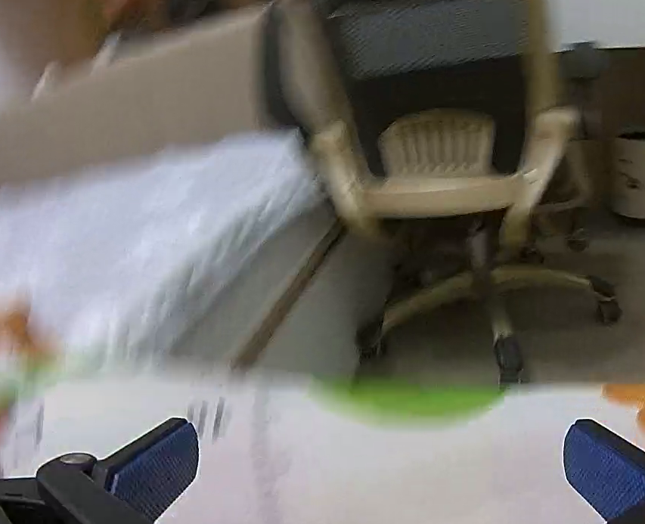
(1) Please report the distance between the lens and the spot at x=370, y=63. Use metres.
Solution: 0.989 m
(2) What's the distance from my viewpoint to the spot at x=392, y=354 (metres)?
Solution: 1.288 m
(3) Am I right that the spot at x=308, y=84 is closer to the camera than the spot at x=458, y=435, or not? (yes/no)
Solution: No
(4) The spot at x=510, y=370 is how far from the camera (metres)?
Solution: 1.061 m
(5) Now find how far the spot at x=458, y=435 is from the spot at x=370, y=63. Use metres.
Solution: 0.843 m
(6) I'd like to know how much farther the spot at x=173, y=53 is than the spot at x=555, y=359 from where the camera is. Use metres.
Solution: 0.295 m
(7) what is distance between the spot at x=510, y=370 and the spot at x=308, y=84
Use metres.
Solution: 0.684 m
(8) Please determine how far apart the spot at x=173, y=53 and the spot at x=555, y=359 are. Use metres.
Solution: 1.225 m
